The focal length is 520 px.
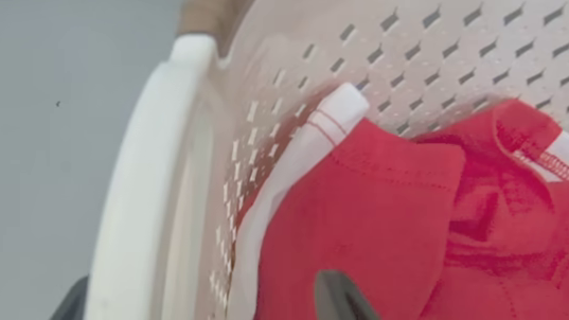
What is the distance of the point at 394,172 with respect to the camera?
0.174 metres

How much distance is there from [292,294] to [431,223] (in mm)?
50

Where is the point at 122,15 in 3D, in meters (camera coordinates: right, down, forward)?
(-0.085, -0.075, 0.277)

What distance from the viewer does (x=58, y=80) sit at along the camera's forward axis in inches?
10.72

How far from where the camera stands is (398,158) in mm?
175

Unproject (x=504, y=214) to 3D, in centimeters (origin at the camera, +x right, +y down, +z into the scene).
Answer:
(8.1, 2.1, 20.1)

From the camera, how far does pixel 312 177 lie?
170 millimetres

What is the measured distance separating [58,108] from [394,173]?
0.183 metres

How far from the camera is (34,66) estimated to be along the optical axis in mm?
274

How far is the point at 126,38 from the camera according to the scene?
10.80 inches

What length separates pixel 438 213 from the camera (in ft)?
0.560

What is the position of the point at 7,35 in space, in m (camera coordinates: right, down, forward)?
(-0.149, -0.068, 0.278)

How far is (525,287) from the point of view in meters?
0.195

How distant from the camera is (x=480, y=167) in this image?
21.0 centimetres
